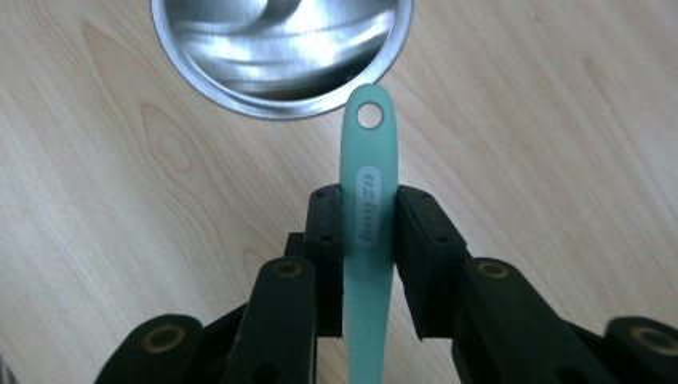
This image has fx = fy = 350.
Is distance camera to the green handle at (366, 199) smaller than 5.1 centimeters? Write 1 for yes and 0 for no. 0
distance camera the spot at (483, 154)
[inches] 7.7 inches
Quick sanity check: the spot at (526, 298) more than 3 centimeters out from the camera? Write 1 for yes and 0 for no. 1
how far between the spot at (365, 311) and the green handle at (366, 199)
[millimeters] 38 millimeters
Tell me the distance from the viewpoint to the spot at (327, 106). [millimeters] 193 millimeters
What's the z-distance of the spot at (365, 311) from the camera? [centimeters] 11.1 centimeters
